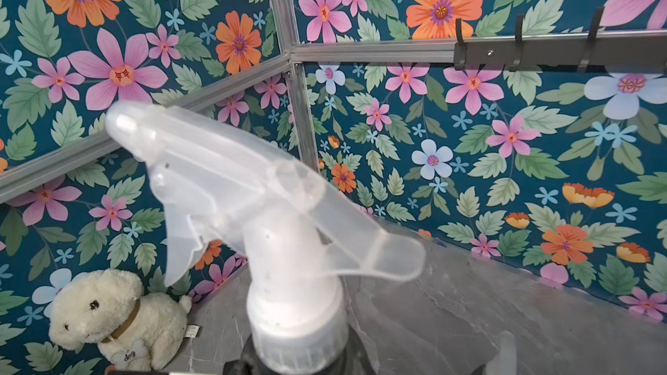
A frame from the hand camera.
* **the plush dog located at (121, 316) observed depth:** 53.4cm
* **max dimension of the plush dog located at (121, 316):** 23.1cm
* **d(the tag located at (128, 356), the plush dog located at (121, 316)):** 7.3cm
